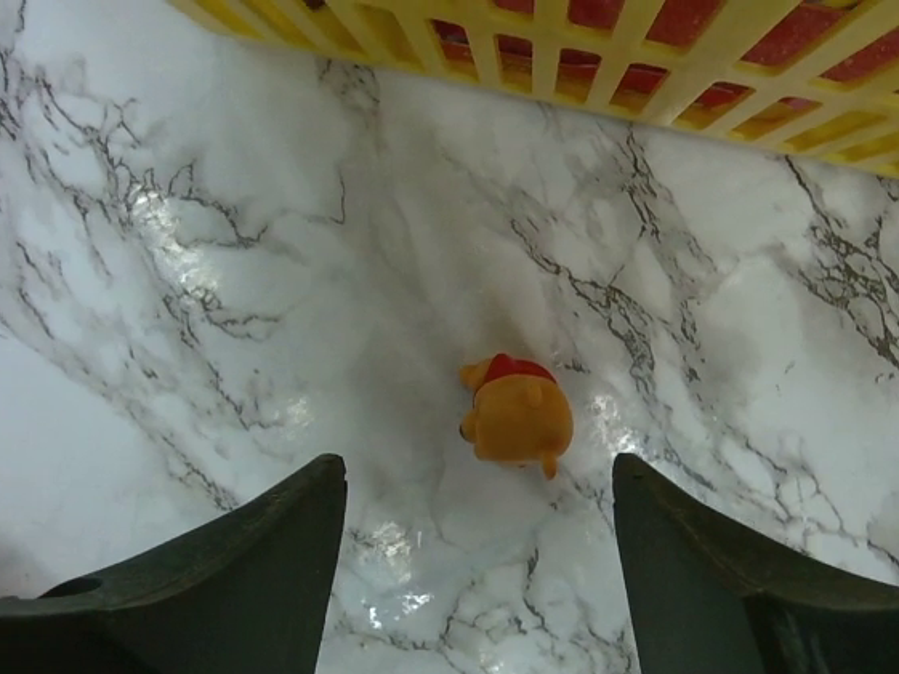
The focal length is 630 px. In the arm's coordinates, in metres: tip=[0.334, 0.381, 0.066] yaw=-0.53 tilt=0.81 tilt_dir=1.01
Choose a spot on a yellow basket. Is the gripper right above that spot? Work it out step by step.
Yellow basket: at (894, 87)
Where the gripper would land: (477, 463)
Offset right in the picture ~ 0.079 m
Offset up in the picture ~ 0.077 m
Picture right, in the arm's axes = (cos(yaw), sin(yaw)) = (cos(-0.53), sin(-0.53)) = (0.863, -0.506)
Picture up, in the arm's axes = (-sin(yaw), cos(yaw)) = (0.506, 0.863)
Move = offset right * picture right + offset up * picture up = 0.079 * (0.863, -0.506) + 0.077 * (0.506, 0.863) = (0.107, 0.026) m
New position = tip + move = (0.334, 0.381) + (0.107, 0.026) = (0.441, 0.407) m
Length of the move = sqrt(0.107**2 + 0.026**2) = 0.110 m
Lined up (within 0.02 m)? 0.110 >= 0.02, so no
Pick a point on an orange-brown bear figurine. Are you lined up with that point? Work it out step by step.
Orange-brown bear figurine: at (518, 423)
Where the gripper would land: (477, 463)
Offset right in the picture ~ 0.010 m
Offset up in the picture ~ 0.011 m
Picture right, in the arm's axes = (cos(yaw), sin(yaw)) = (cos(-0.53), sin(-0.53)) = (0.863, -0.506)
Picture up, in the arm's axes = (-sin(yaw), cos(yaw)) = (0.506, 0.863)
Move = offset right * picture right + offset up * picture up = 0.010 * (0.863, -0.506) + 0.011 * (0.506, 0.863) = (0.014, 0.004) m
New position = tip + move = (0.334, 0.381) + (0.014, 0.004) = (0.348, 0.385) m
Length of the move = sqrt(0.014**2 + 0.004**2) = 0.015 m
Lined up (within 0.02 m)? 0.015 < 0.02, so yes
